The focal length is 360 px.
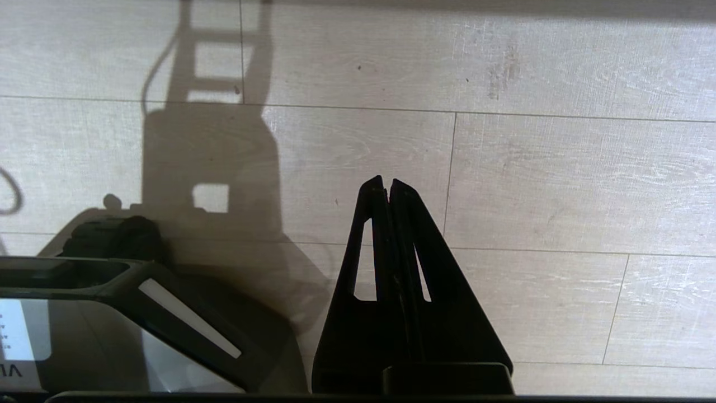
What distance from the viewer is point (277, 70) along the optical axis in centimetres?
47.8

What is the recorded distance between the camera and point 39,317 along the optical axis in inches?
11.48

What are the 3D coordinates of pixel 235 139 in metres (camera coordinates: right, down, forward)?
(-0.171, -0.084, 0.501)

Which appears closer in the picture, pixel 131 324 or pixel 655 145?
pixel 131 324

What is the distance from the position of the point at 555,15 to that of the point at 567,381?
1.883ft

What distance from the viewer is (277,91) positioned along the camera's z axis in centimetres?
48.5

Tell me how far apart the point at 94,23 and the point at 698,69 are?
79.7cm

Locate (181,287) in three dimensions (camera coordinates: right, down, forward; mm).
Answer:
(-179, 89, 364)

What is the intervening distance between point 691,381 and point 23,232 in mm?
1103

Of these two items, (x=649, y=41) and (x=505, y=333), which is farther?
(x=505, y=333)

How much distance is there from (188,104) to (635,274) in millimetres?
709

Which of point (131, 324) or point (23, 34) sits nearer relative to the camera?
point (131, 324)

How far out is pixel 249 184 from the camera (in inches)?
20.37

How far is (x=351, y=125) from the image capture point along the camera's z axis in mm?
495

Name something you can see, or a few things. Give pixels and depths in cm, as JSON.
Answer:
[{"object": "white label", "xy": [19, 329], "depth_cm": 29.5}]

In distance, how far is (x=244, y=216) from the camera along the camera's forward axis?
529mm

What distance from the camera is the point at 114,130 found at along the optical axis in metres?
0.499

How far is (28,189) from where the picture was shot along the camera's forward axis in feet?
1.707
